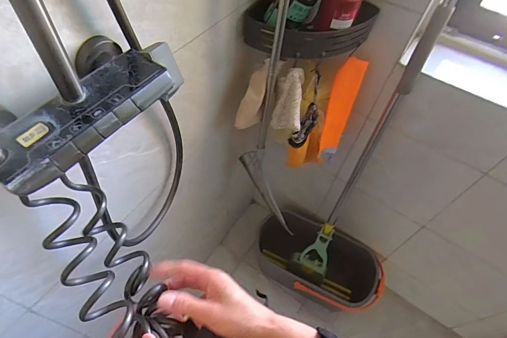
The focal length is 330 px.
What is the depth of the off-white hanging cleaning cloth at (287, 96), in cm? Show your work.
Endpoints: (295, 67), (289, 133)
True size ≈ 15.2 cm
Apparent size = sqrt((295 - 289)^2 + (133 - 67)^2) = 66 px
Depth = focal length * true size / apparent size = 330 * 15.2 / 66 = 76.0 cm
